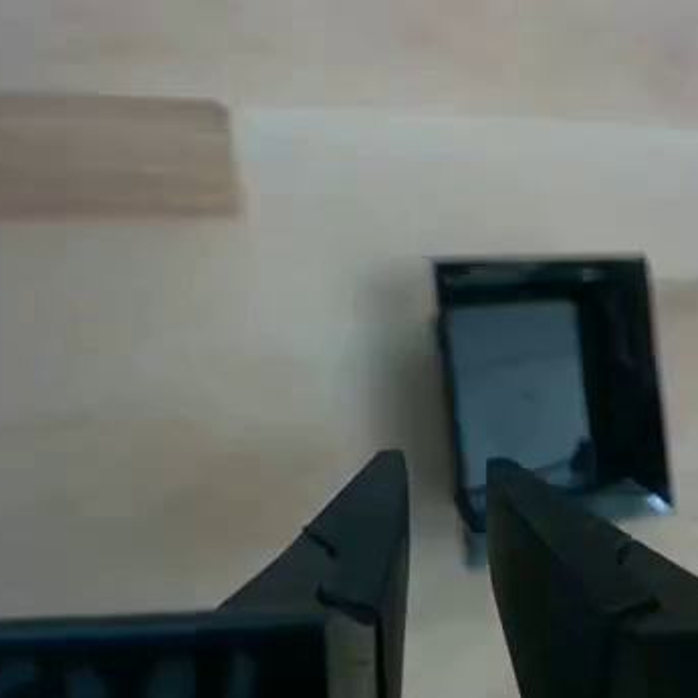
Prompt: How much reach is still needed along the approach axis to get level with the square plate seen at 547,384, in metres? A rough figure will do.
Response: 0.05

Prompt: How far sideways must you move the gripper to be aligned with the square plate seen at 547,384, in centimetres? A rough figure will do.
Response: right 3

